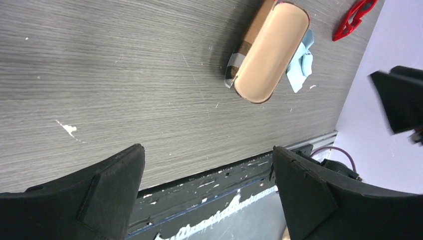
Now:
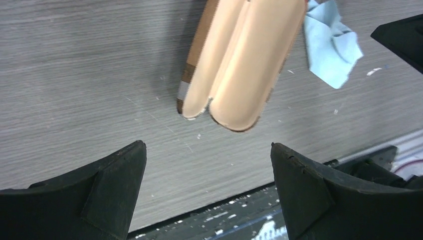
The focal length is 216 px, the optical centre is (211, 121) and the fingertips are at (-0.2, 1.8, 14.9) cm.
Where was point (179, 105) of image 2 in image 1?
[234, 72]
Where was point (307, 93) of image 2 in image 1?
[281, 91]
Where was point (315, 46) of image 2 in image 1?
[295, 57]
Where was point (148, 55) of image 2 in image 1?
[207, 26]
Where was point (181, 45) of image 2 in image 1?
[227, 27]
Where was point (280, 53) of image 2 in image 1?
[289, 52]
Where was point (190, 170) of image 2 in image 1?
[202, 135]
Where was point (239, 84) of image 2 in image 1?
[257, 69]
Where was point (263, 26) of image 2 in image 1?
[277, 32]
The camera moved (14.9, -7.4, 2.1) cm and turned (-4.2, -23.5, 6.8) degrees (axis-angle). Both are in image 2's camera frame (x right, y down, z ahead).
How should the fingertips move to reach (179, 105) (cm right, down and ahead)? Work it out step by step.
Match in image 1: (234, 72)
Lens distortion: small
Without the rotation = (234, 72) rotated by (4.2, 23.5, -6.8) degrees = (327, 38)
Disparity in x = 327 - 179 = 148 px
Pixels from centre = 327 - 211 = 116 px
Depth = (focal length * move right - pixels from centre * move ahead) / disparity = (216 * 14.9 - 116 * 2.1) / 148 = (3218.4 - 243.6) / 148 = 2974.8 / 148 = 20.1 cm
Right of the camera = (x - centre x) * depth / focal length = (179 - 211) * 20.1 / 216 = -3.0 cm
Down from the camera = (y - centre y) * depth / focal length = (105 - 121) * 20.1 / 216 = -1.5 cm
Offset = (right, down, depth) - fingertips = (-3.0, -1.5, 20.1) - (-0.2, 1.8, 14.9) = (-2.8, -3.3, 5.2) cm
If I closed now, would that point be between the fingertips? no
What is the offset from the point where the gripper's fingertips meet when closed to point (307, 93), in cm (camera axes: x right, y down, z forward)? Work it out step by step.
Match in image 1: (281, 91)
Lens distortion: small
Without the rotation = (281, 91) rotated by (4.2, 23.5, -6.8) degrees = (397, 47)
Disparity in x = 397 - 307 = 90 px
Pixels from centre = 397 - 211 = 186 px
Depth = (focal length * move right - pixels from centre * move ahead) / disparity = (216 * 14.9 - 186 * 2.1) / 90 = (3218.4 - 390.6) / 90 = 2827.8 / 90 = 31.4 cm
Right of the camera = (x - centre x) * depth / focal length = (307 - 211) * 31.4 / 216 = 14.0 cm
Down from the camera = (y - centre y) * depth / focal length = (93 - 121) * 31.4 / 216 = -4.1 cm
Offset = (right, down, depth) - fingertips = (14.0, -4.1, 31.4) - (-0.2, 1.8, 14.9) = (14.2, -5.9, 16.5) cm
If I closed now, would that point be between the fingertips? no
